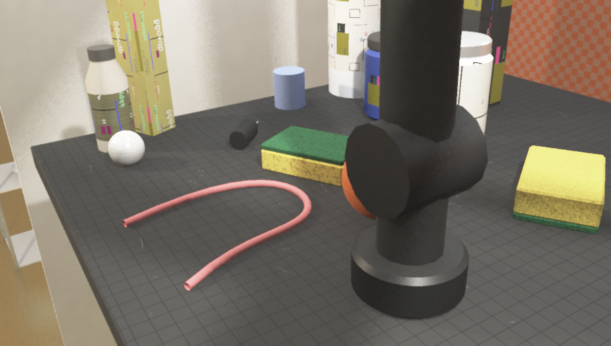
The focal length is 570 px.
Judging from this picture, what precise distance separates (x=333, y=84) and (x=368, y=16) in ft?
0.380

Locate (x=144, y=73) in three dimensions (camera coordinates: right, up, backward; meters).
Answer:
(-0.196, 0.122, -0.694)

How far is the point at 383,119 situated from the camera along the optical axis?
1.207ft

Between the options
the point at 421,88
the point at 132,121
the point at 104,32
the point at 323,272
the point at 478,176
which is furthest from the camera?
the point at 104,32

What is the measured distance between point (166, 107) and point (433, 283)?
1.543 feet

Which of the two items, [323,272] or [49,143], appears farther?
[49,143]

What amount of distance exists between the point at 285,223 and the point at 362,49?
1.288 feet

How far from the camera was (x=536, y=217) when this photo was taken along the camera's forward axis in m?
0.509

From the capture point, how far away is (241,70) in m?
1.180

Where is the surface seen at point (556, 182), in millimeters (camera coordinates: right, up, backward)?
(227, -9, -513)

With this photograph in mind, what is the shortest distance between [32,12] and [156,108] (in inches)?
15.24

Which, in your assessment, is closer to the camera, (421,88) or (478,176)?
(421,88)

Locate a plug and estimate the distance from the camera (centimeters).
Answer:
(243, 134), 67.1 centimeters

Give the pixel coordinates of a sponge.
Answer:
[306, 154]

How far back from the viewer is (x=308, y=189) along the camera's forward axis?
0.584 meters

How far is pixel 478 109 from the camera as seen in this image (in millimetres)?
591

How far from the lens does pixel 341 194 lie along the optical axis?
1.877 ft

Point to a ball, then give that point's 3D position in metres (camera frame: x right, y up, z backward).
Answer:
[126, 148], at (-0.197, 0.027, -0.625)

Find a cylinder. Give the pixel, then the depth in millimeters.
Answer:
(289, 88), 794 millimeters

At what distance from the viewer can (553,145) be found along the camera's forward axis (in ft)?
2.198

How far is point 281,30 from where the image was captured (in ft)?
3.926
